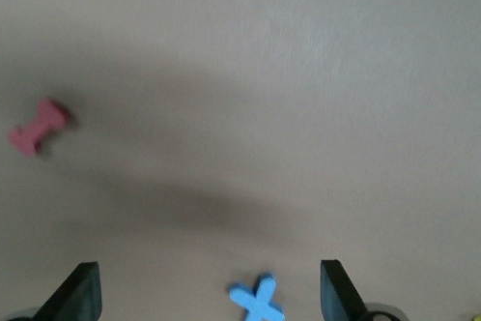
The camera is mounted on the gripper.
Aligning the TCP with the blue plus-shape at column 258, row 305 requires a shift to the right.
The forward distance from the fingertips along the gripper's pointing direction to the blue plus-shape at column 258, row 305 is 50 mm.
